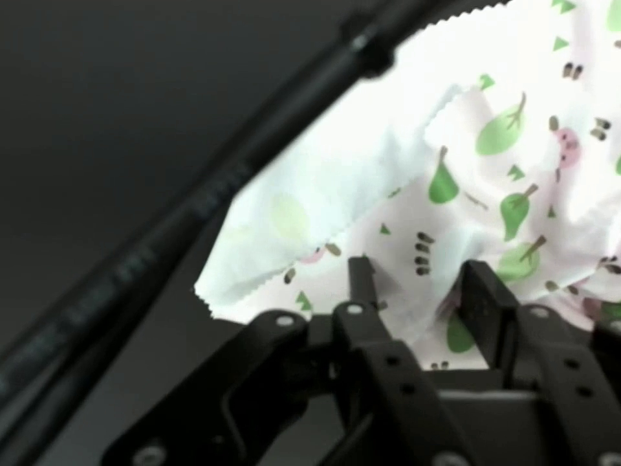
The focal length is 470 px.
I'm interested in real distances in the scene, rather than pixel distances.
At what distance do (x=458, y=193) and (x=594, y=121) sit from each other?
47 mm

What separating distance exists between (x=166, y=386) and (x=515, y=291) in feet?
0.491

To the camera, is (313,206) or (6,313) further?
(6,313)

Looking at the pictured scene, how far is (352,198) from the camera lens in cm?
16.4

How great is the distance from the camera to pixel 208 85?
0.158m

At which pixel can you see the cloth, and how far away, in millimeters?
(590, 201), 155 millimeters

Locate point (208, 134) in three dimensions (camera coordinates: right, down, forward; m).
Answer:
(-0.035, -0.034, 0.164)

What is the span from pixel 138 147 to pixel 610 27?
155 mm

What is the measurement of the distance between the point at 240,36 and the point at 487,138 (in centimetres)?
8.5

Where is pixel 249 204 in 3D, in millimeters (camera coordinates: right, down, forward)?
(-22, -10, 171)

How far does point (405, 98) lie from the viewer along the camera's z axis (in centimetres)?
15.1

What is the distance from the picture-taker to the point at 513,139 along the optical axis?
15.1cm

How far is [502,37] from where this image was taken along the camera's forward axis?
0.468 ft

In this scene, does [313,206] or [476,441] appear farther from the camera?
[313,206]

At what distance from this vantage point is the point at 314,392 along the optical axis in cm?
12.1

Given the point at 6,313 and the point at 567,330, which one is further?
the point at 6,313

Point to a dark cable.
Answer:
(188, 207)

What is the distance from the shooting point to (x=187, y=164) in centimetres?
16.9

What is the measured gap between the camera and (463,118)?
14.8 cm
